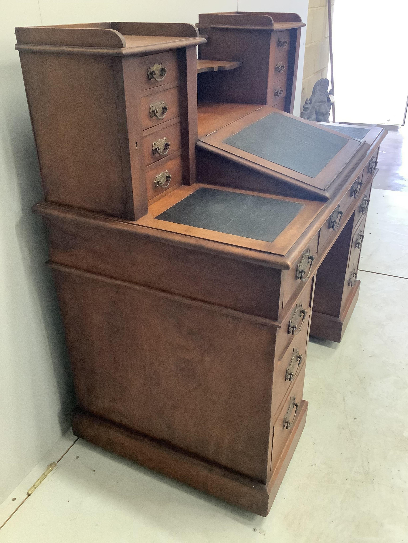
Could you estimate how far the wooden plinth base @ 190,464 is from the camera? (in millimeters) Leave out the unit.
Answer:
1845
